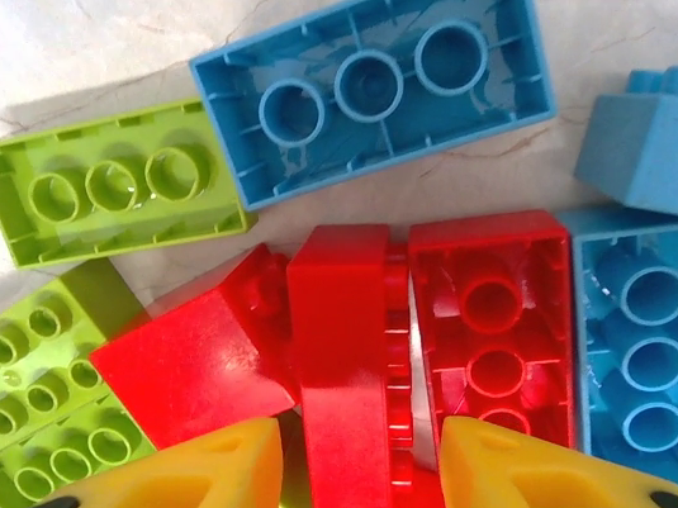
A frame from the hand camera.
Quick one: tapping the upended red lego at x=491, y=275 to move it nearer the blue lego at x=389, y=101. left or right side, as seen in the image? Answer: Right
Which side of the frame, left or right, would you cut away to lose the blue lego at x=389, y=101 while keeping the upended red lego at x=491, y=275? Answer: Left
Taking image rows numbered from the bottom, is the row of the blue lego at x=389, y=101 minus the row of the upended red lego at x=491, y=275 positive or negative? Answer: Positive
